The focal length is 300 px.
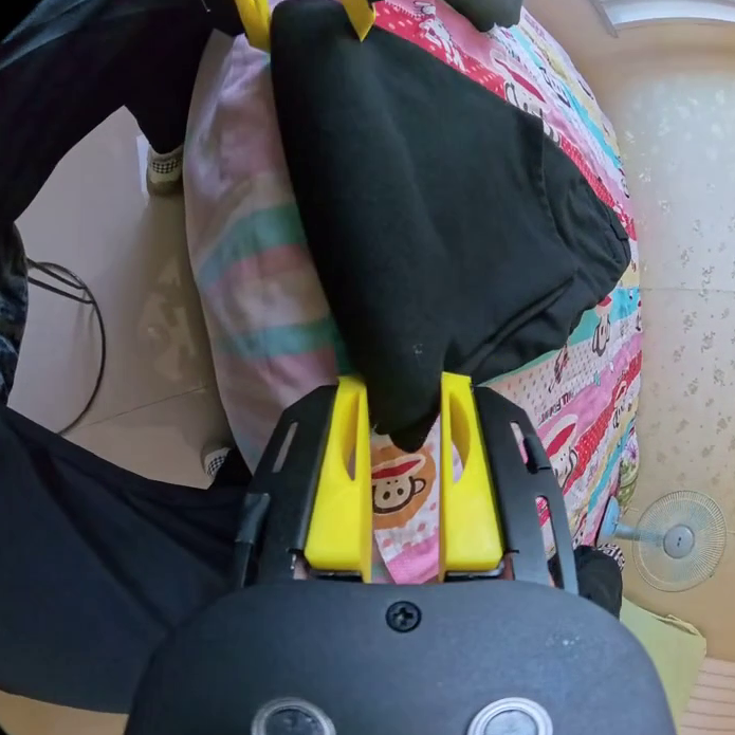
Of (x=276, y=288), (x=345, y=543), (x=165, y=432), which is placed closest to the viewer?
(x=345, y=543)

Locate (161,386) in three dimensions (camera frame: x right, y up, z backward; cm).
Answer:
(-51.6, -3.9, -64.4)

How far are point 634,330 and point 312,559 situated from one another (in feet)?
4.823

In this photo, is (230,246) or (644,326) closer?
(230,246)

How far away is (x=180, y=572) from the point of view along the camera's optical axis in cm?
16.5

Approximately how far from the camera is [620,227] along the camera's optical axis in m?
0.422

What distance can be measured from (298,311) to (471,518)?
14.6 cm

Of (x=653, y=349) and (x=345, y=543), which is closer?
(x=345, y=543)

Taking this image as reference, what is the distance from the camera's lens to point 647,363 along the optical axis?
1047 millimetres

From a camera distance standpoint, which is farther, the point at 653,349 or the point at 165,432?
the point at 653,349

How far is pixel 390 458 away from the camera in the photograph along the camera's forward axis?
0.636ft

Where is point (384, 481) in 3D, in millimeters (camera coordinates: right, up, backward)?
(11, -78, -194)

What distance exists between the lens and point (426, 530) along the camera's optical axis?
217 millimetres

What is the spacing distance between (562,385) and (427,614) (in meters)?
0.508

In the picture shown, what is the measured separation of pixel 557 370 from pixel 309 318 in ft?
1.337

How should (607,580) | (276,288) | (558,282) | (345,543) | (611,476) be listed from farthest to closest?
(611,476) → (607,580) → (558,282) → (276,288) → (345,543)

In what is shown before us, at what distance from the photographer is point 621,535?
0.952 metres

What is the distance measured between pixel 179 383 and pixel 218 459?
0.217 m

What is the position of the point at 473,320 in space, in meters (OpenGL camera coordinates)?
(0.078, 0.035, -0.210)

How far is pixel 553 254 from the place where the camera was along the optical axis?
0.901 feet

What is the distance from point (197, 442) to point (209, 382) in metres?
0.160

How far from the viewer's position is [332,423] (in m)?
0.095

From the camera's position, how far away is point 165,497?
0.235 m
